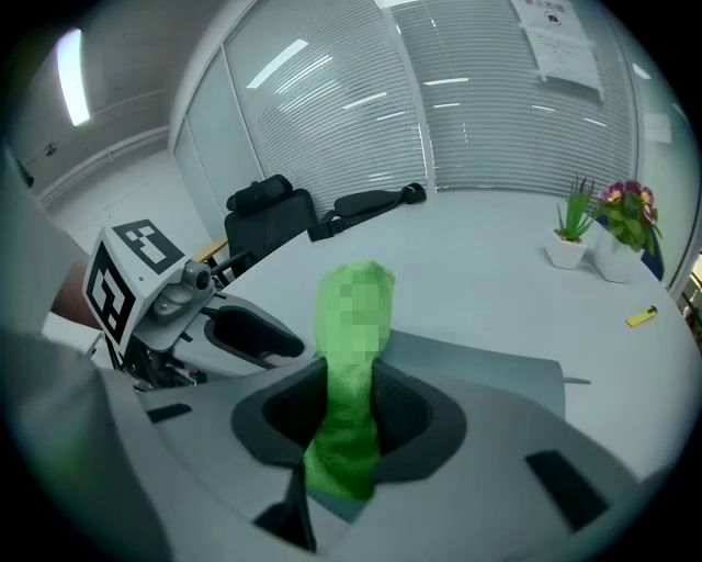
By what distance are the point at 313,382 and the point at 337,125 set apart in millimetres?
987

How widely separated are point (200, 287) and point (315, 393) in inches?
5.34

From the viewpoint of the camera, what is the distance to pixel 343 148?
2.328ft

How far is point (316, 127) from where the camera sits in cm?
68.6

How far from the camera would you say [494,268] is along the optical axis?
0.633 feet

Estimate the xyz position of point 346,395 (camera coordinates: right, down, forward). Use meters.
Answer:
(-0.002, 0.070, 0.086)

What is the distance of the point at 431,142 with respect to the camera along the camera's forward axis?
53.2cm

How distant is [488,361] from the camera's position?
0.099 m

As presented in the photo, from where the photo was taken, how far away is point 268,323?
16.0 centimetres

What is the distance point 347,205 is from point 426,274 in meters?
0.438

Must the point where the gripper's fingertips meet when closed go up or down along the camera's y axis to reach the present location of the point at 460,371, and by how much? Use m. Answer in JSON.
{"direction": "down", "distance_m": 0.018}

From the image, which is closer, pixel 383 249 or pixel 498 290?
pixel 498 290

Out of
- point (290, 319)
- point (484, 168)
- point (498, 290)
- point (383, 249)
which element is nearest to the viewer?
point (498, 290)

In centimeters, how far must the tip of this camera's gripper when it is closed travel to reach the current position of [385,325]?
3.8

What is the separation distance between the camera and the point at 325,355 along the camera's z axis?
0.098 metres

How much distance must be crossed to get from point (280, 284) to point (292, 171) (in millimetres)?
952

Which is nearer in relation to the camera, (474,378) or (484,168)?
(474,378)

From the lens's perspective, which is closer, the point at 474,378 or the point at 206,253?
the point at 474,378

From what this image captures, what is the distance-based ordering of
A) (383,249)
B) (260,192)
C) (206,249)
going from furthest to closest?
(206,249) → (260,192) → (383,249)

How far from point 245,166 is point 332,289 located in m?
1.559

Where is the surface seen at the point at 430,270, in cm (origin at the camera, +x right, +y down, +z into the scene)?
(12.1, -1.1, 23.1)

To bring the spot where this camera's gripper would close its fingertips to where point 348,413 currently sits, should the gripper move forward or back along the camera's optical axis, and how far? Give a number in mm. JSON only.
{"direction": "back", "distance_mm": 22}

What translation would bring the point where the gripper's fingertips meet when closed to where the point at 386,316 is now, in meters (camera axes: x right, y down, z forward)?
(0.033, -0.026, 0.005)

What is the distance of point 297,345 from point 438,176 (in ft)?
2.700

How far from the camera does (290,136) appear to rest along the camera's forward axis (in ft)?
2.533

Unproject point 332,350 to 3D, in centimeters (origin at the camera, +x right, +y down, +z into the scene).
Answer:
(-1.0, 4.5, 9.7)

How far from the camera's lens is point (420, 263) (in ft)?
0.823
